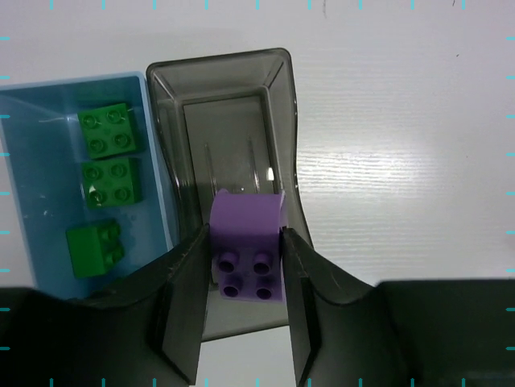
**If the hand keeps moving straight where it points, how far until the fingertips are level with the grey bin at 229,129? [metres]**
0.109 meters

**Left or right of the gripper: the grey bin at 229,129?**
left

